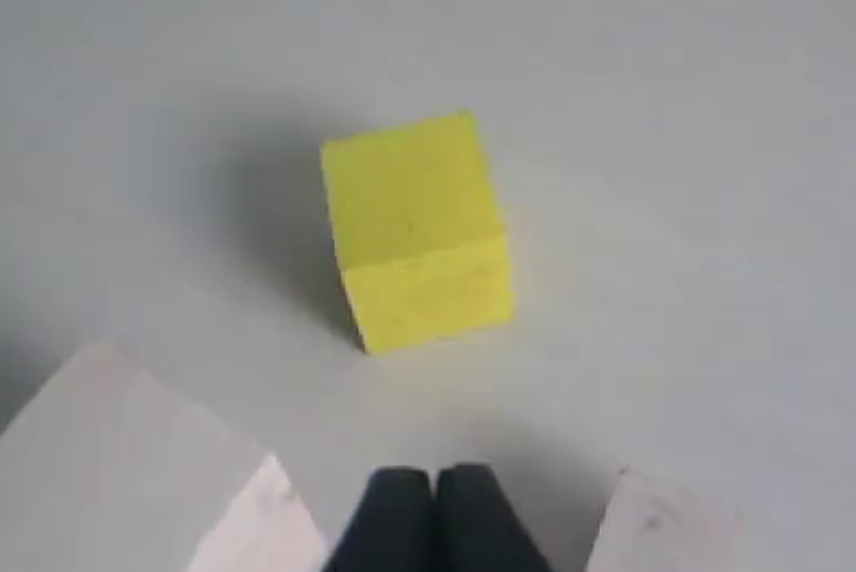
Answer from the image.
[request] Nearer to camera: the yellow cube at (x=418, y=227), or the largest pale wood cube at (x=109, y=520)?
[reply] Should be the largest pale wood cube.
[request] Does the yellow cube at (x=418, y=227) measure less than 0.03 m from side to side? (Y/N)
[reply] N
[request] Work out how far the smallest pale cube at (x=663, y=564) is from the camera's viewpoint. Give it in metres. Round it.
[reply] 0.33 m.
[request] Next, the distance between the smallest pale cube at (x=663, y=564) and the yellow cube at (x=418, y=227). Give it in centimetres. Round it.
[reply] 14 cm
